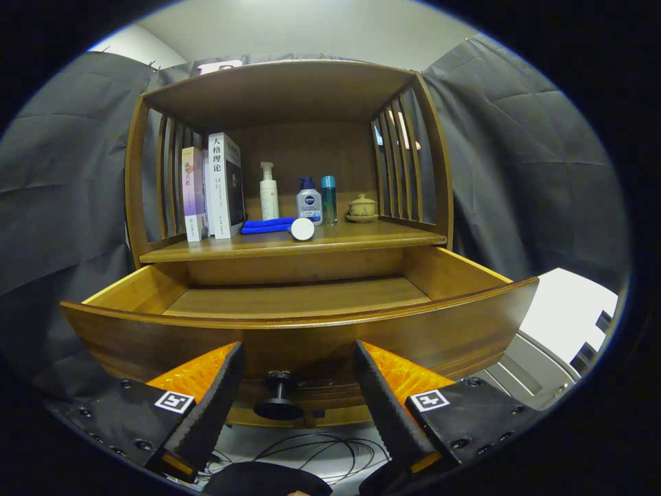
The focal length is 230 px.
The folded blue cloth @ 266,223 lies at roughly 19.2 inches from the camera.
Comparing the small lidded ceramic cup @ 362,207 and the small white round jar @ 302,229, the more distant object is the small lidded ceramic cup.
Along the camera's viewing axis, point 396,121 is 17.9 inches out.
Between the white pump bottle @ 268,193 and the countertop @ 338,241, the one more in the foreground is the countertop.
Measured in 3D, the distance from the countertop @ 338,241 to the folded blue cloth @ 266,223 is 8.7 inches.
